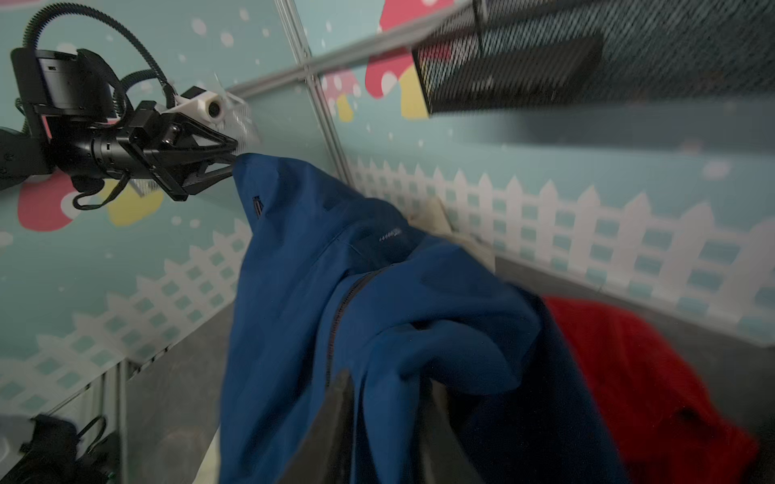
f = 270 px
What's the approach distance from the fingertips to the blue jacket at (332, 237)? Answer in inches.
6.5 in

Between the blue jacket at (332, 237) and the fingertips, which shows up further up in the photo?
the blue jacket at (332, 237)

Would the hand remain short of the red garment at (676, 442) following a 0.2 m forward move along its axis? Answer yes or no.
no

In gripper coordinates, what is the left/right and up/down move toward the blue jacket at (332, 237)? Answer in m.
left 0.049 m; down 0.029 m

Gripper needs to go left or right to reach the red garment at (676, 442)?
right

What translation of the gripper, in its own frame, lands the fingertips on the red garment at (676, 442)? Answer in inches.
right 11.2 in; down 7.8 in; forward 3.6 in

